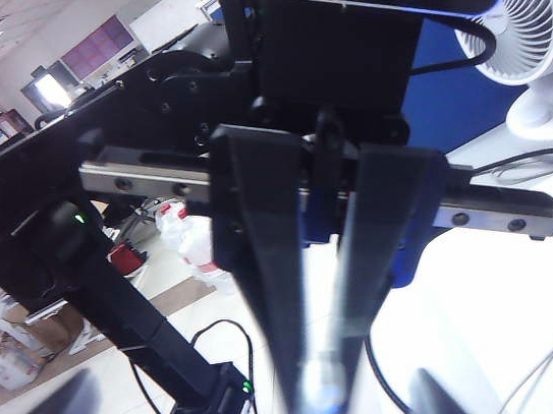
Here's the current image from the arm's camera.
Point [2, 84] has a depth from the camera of 5483 mm.
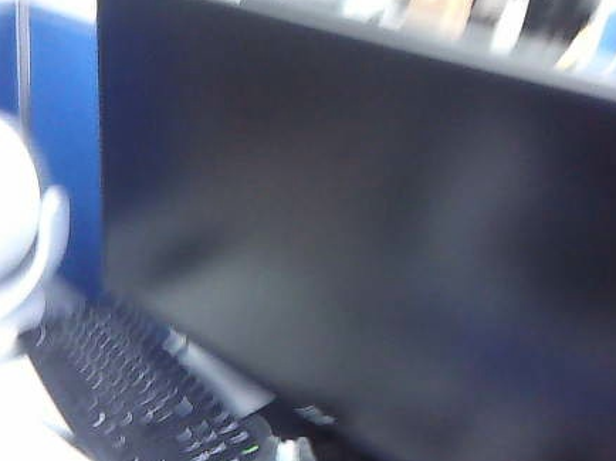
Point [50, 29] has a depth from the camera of 920 mm.
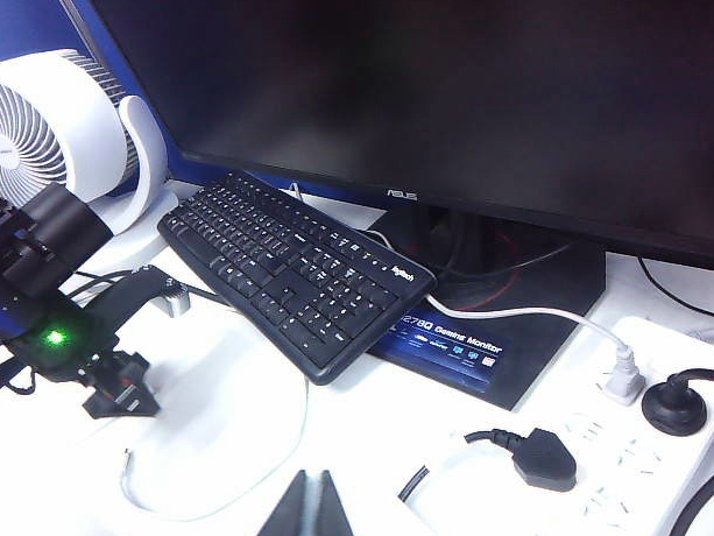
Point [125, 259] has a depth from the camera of 750 mm.
